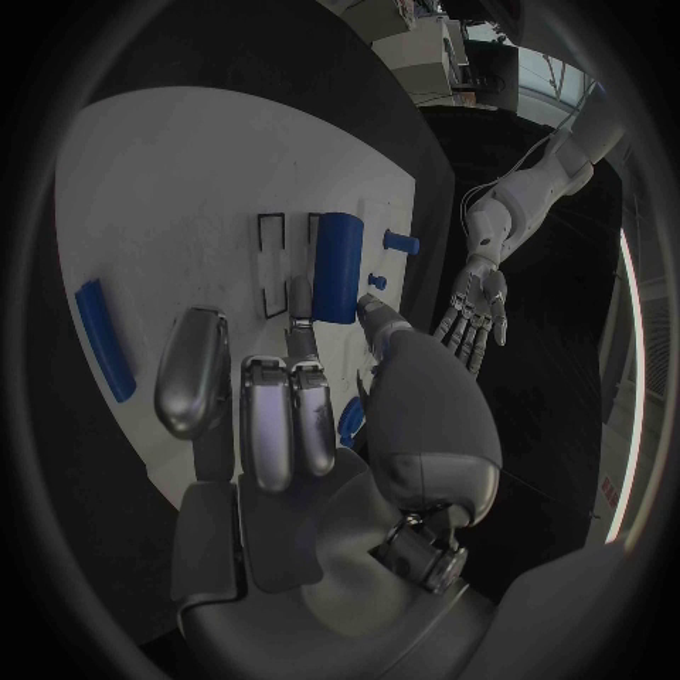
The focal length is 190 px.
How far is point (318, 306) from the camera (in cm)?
12.4
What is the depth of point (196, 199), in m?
0.078
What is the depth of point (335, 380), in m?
0.237
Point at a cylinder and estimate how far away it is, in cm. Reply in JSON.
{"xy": [340, 234], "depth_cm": 11.3}
